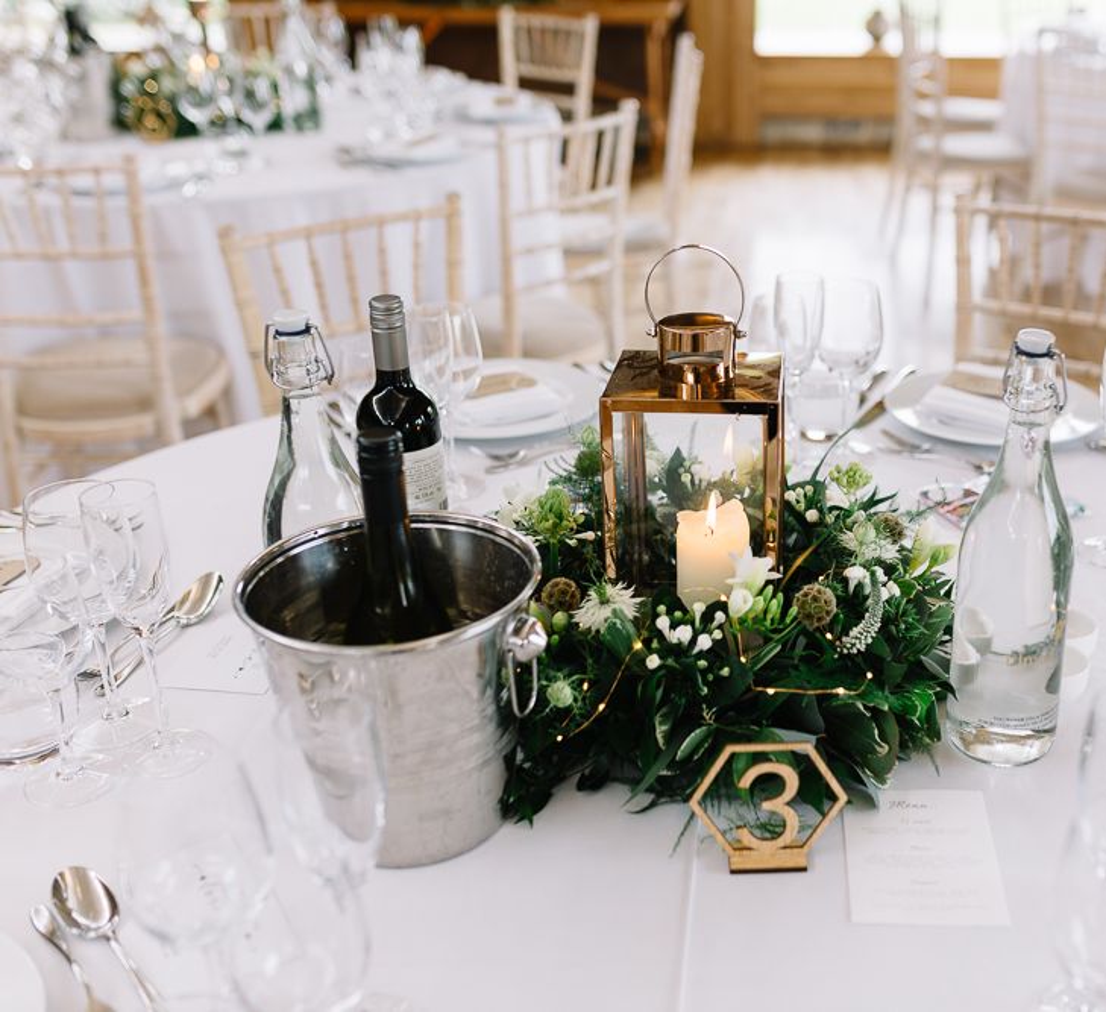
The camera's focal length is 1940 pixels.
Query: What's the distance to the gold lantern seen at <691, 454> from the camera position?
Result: 146.6 centimeters
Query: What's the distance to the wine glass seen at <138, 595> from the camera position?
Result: 149.6 centimeters
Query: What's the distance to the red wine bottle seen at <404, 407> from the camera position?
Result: 165.7 centimeters
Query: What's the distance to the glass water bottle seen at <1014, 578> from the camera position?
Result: 140.9 centimeters
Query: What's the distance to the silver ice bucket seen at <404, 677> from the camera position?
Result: 126.5 centimeters
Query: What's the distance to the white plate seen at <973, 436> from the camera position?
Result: 194.4 centimeters
